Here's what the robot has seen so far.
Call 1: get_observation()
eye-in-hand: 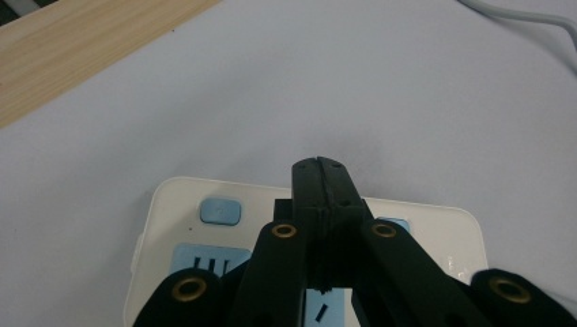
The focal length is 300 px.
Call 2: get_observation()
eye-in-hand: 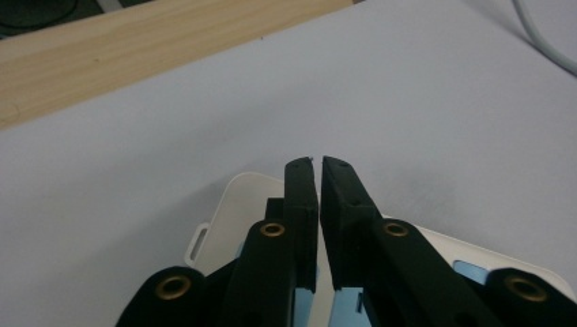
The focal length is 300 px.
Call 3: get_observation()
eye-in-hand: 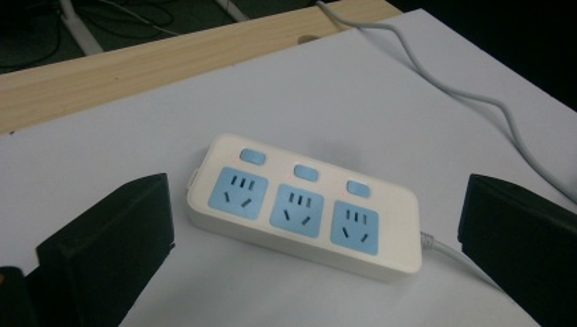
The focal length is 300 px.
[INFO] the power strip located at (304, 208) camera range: 20.7 cm
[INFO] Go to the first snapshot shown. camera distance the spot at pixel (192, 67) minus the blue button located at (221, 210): 6.5 cm
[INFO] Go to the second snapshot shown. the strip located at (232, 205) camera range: 12.8 cm
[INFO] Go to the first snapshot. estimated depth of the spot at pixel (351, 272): 8.1 cm
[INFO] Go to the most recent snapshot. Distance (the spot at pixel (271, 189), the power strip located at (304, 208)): 2.7 cm
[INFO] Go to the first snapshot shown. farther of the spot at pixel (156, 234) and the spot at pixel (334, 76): the spot at pixel (334, 76)
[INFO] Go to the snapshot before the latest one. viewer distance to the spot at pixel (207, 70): 19.7 cm
